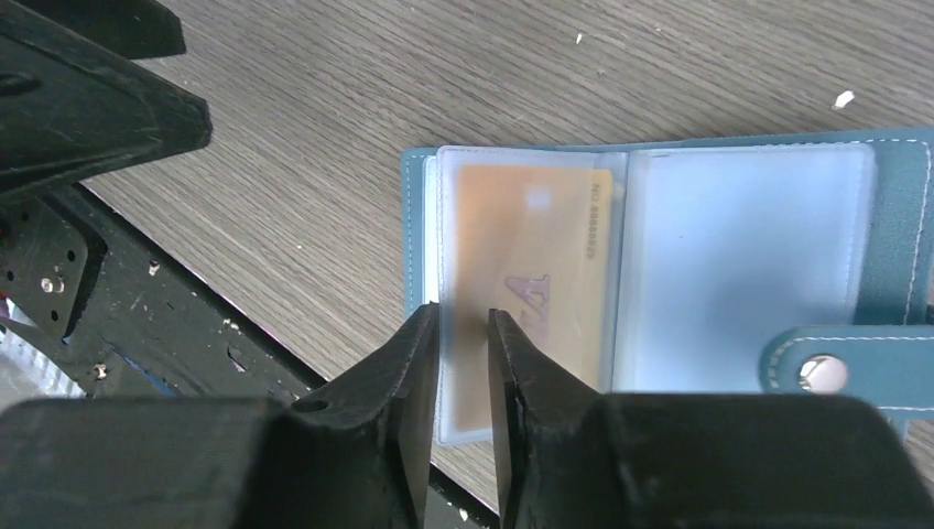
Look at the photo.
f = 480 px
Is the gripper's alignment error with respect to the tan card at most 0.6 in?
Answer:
nope
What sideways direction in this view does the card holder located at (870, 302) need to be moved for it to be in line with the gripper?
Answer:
left
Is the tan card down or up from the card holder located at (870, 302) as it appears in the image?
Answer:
up
